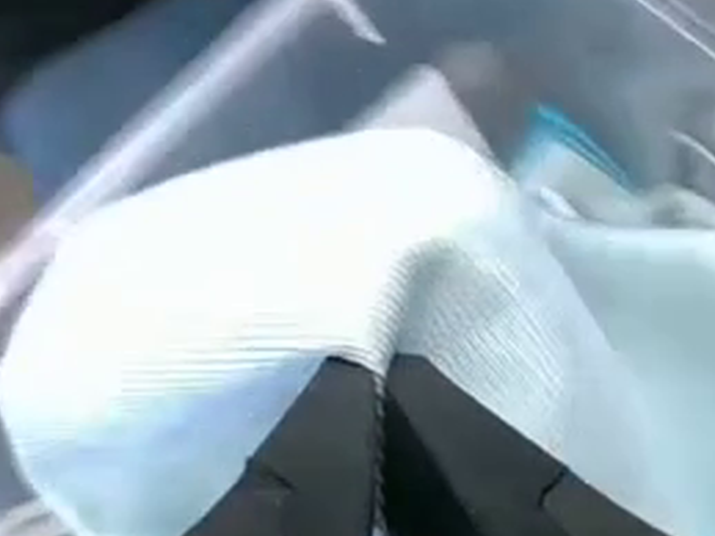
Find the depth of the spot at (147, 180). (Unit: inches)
8.0 inches
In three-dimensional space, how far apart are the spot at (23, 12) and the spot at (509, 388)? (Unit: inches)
24.1 inches
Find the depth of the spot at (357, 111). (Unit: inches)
8.7 inches
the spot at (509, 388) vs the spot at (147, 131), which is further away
The spot at (147, 131)
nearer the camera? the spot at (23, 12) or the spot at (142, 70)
The spot at (23, 12)
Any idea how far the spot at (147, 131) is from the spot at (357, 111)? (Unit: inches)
2.1 inches
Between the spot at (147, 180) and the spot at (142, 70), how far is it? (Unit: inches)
22.7 inches
